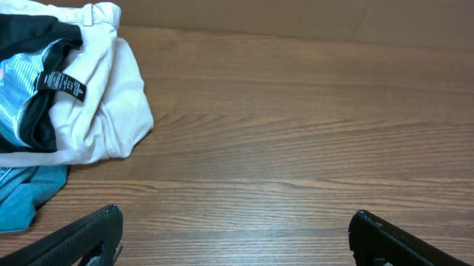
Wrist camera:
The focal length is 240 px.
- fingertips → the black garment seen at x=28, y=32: 375 millimeters
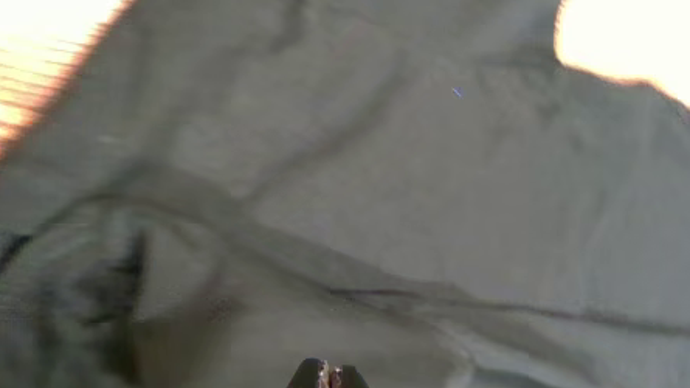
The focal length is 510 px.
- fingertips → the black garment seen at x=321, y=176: 161 millimeters
